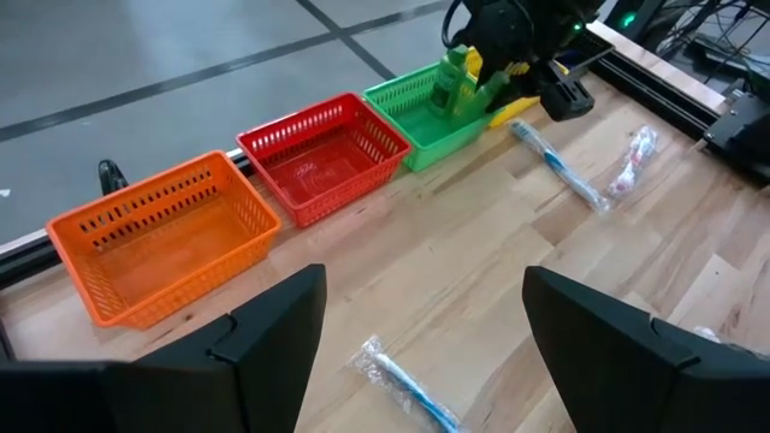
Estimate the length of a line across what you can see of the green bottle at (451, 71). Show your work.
Real size ≈ 9.1 cm
Edge pixels: (441, 114), (457, 46)
Size in pixels = √((457 − 441)² + (114 − 46)²) = 70 px
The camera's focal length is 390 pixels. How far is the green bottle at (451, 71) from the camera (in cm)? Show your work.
Distance = focal length × real size ÷ size in pixels = 390 × 9.1 ÷ 70 = 50.7 cm
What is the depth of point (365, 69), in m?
1.96
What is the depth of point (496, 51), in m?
0.39
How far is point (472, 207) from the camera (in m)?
0.46
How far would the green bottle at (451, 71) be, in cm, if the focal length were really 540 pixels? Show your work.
Distance = focal length × real size ÷ size in pixels = 540 × 9.1 ÷ 70 = 70.2 cm
